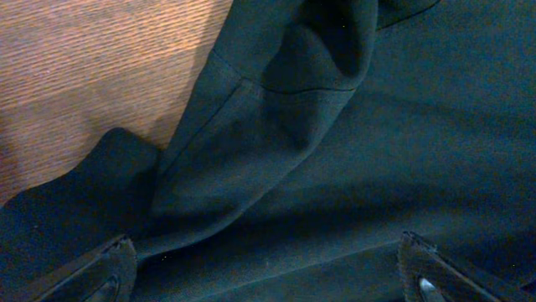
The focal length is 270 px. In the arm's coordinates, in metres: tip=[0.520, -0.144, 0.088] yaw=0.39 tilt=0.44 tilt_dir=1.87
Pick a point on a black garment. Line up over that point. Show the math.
Black garment: pixel (322, 159)
Where the gripper would land: (261, 199)
Error right in the picture ≈ 0.041 m
Error up in the picture ≈ 0.027 m
Picture right, in the arm's axes = (cos(yaw), sin(yaw)) = (cos(0.39), sin(0.39)) = (0.925, 0.380)
Picture up, in the arm's axes = (-sin(yaw), cos(yaw)) = (-0.380, 0.925)
Move = error right × picture right + error up × picture up = 0.041 × (0.925, 0.380) + 0.027 × (-0.380, 0.925) = (0.028, 0.041) m
New position = tip + move = (0.520, -0.144) + (0.028, 0.041) = (0.548, -0.103) m
Distance to move = √(0.028² + 0.041²) = 0.050 m
Already lined up (within 0.02 m)? 0.050 ≥ 0.02, so no
